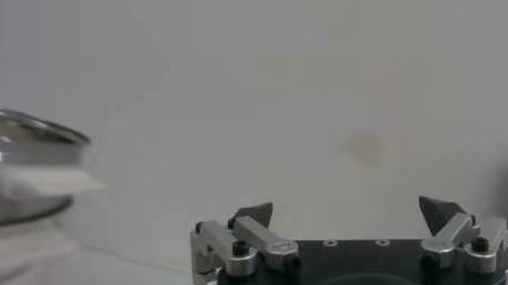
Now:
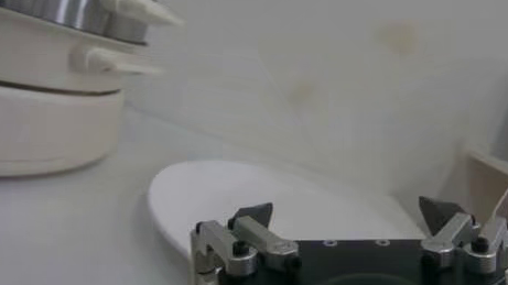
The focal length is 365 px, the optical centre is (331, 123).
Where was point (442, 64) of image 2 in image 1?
[414, 166]
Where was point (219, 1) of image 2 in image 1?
[175, 123]
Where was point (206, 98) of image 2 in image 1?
[162, 226]
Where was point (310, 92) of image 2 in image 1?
[275, 210]
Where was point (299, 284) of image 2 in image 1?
on the gripper
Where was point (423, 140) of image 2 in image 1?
hidden
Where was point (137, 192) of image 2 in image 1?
out of view
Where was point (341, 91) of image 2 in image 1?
[309, 205]
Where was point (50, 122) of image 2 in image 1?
out of view
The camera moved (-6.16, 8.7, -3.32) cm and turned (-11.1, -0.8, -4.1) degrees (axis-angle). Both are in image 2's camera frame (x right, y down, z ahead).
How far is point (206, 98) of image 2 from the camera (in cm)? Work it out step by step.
Same point in image 1: (162, 226)
Lens distortion: small
Corrected for the turn = (162, 226) rotated by (11.1, 0.8, 4.1) degrees = (169, 141)
Parallax in y = 141 - 98 = 43 px
Pixels from centre = 141 - 123 = 18 px
Depth = (focal length · move down - pixels from centre · move ahead) / parallax = (365 · 8.7 - 18 · (-3.32)) / 43 = (3175.5 - (-59.76)) / 43 = 3235.26 / 43 = 75.2 cm
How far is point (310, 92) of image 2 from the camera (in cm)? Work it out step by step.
Same point in image 1: (275, 210)
Lens distortion: small
Corrected for the turn = (275, 210) rotated by (11.1, 0.8, 4.1) degrees = (278, 134)
Parallax in y = 134 - 92 = 42 px
Pixels from centre = 134 - 123 = 11 px
Depth = (focal length · move down - pixels from centre · move ahead) / parallax = (365 · 8.7 - 11 · (-3.32)) / 42 = (3175.5 - (-36.52)) / 42 = 3212.02 / 42 = 76.5 cm
